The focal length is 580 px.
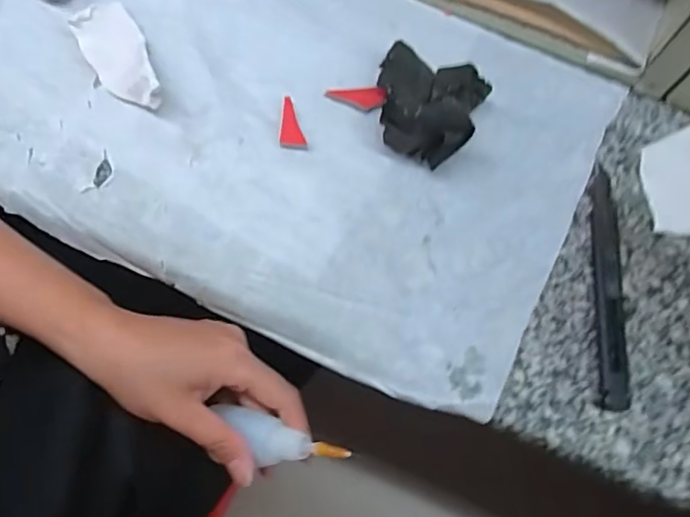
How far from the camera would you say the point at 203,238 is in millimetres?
341

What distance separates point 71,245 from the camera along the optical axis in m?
0.35

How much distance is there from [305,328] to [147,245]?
0.11 m

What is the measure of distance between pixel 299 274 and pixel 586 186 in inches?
7.20

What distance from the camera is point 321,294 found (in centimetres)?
33.4

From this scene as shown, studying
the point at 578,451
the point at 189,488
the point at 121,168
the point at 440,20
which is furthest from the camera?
the point at 189,488

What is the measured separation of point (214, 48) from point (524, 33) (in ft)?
0.67

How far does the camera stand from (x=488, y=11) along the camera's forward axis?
38.5 centimetres

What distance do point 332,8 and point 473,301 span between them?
0.707 feet

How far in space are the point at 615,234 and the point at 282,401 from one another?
8.53 inches

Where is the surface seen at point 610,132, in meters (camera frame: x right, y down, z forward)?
(0.167, -0.079, 0.375)

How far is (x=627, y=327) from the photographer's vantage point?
0.34 meters

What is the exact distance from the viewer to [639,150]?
0.37m

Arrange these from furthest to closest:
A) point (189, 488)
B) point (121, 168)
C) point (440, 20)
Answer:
point (189, 488) → point (440, 20) → point (121, 168)

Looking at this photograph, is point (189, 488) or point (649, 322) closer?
point (649, 322)

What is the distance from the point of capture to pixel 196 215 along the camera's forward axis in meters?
0.35

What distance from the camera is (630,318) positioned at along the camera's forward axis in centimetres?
33.9

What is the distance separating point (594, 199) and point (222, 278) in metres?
0.23

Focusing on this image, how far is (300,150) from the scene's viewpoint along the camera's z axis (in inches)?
14.14

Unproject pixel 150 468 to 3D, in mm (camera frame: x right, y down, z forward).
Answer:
(-138, 149, 405)

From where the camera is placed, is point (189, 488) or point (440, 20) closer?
point (440, 20)

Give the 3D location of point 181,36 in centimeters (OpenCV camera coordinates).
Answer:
(-10.8, -14.6, 38.7)

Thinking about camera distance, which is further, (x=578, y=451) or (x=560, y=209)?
(x=560, y=209)
